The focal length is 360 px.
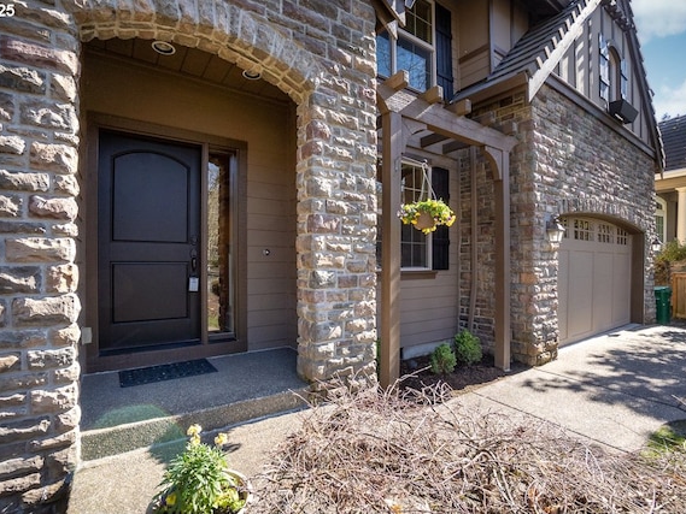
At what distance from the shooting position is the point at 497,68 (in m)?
5.14

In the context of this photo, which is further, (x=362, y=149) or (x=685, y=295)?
(x=685, y=295)

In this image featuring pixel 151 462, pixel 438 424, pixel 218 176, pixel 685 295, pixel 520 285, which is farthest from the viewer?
pixel 685 295

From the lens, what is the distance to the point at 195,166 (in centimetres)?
376

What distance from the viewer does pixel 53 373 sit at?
77.4 inches

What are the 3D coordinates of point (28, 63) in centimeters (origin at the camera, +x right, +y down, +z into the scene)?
(-169, -104, 193)

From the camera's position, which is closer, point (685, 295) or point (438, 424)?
point (438, 424)

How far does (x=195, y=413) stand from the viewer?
96.4 inches

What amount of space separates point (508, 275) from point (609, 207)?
309 cm

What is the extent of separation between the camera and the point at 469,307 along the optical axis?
5358 millimetres

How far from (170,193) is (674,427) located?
5.06 metres

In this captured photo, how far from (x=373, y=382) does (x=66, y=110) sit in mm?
2944

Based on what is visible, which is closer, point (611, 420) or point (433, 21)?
point (611, 420)

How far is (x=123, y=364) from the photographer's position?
3240mm

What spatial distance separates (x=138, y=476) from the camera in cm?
209

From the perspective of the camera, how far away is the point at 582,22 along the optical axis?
5.45 metres

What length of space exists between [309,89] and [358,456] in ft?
8.67

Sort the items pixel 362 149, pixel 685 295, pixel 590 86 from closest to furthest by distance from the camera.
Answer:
pixel 362 149 → pixel 590 86 → pixel 685 295

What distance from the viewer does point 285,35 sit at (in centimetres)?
277

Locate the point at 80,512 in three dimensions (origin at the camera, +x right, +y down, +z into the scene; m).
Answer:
(-1.33, 1.30, 1.83)

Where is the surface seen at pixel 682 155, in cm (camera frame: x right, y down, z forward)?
(992, -296, 1041)

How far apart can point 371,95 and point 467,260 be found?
3156 mm

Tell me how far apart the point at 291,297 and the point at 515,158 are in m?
3.53
